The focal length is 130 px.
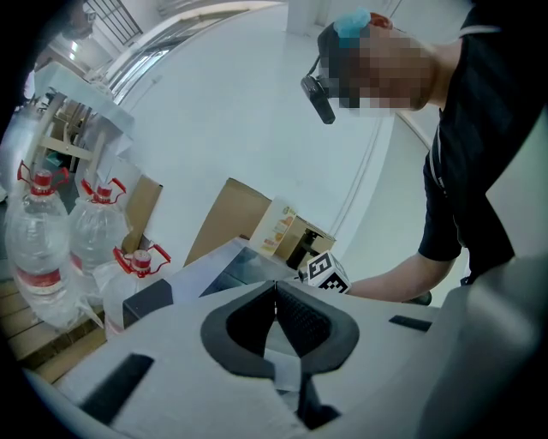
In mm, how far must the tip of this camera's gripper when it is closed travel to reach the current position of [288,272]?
372

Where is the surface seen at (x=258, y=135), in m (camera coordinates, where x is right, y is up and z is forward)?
(-0.083, 0.440, 0.615)

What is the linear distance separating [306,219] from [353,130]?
65.2cm

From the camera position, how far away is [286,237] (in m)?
0.587

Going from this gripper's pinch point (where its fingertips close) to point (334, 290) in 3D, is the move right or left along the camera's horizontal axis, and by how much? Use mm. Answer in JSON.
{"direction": "right", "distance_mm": 105}

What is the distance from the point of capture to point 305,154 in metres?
0.625

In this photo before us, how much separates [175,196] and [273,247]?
59.8 centimetres

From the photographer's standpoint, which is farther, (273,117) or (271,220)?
(273,117)

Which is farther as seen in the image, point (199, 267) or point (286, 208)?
point (286, 208)

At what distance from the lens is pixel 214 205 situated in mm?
591

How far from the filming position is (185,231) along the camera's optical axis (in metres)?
0.601

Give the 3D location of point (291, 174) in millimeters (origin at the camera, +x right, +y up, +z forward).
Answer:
(89, 220, 621)

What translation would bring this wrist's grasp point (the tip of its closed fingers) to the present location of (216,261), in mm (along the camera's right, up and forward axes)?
(-127, -37, 137)

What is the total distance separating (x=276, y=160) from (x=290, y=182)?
0.131 m

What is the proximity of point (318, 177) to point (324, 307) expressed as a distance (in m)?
0.654

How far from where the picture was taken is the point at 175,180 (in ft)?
1.965

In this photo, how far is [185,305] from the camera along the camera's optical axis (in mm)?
60

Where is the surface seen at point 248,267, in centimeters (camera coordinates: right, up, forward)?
(-9.1, -18.1, 44.9)

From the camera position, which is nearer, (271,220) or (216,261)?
(216,261)

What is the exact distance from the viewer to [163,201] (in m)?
0.598

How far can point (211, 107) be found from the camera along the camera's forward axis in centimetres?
60.3

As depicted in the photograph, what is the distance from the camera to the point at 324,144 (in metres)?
0.630

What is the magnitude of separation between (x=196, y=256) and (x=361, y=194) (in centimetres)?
93.0

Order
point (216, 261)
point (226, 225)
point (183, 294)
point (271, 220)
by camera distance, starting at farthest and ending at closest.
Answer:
point (226, 225) > point (271, 220) > point (216, 261) > point (183, 294)

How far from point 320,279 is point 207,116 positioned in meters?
0.954

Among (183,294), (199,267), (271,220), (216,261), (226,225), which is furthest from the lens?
(226,225)

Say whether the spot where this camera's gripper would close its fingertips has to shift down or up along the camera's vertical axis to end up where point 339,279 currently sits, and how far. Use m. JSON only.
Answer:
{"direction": "down", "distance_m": 0.058}
